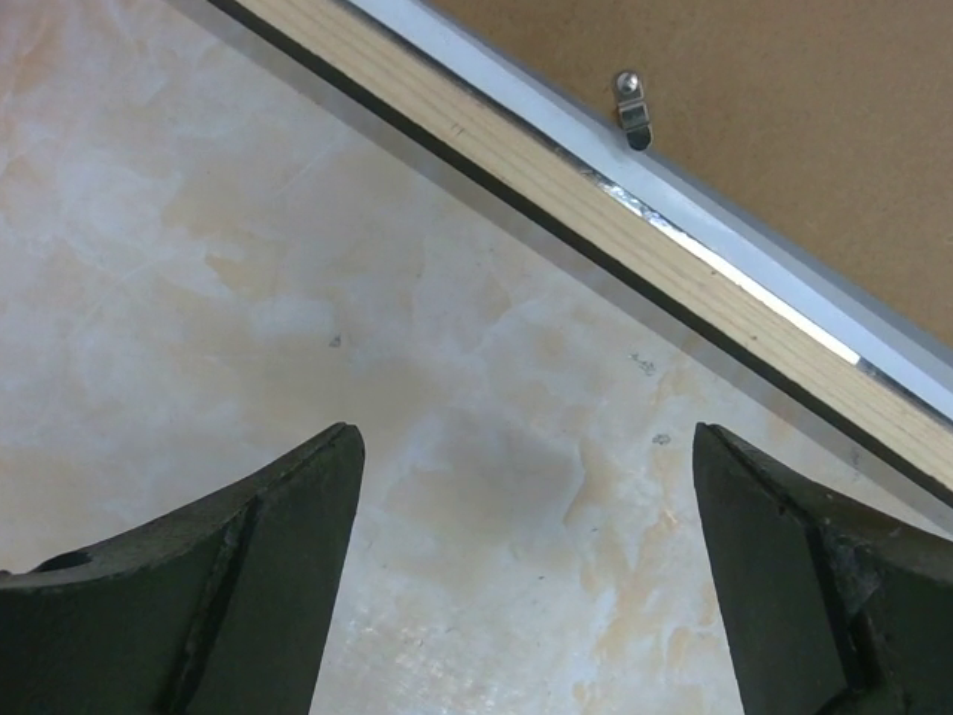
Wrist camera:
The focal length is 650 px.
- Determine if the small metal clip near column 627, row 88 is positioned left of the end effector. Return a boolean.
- false
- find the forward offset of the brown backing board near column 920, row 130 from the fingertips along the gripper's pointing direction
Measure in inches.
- approx. 4.5 in
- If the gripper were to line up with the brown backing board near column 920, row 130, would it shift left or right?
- right
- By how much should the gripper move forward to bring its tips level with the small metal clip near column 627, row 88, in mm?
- approx. 111 mm
